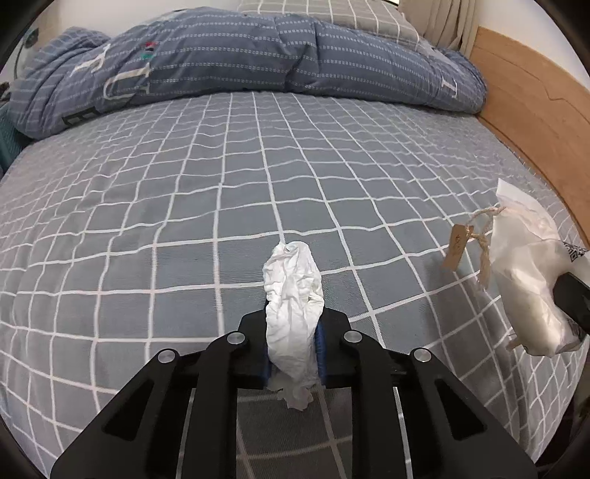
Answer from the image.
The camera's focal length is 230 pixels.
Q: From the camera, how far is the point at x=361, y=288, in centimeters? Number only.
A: 15.2
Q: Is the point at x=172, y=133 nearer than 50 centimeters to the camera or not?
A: Yes
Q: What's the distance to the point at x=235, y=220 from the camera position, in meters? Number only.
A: 0.181
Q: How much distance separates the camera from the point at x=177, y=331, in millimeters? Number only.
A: 120
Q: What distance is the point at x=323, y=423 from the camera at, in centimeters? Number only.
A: 9.5
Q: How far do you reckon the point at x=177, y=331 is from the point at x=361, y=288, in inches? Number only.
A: 5.0
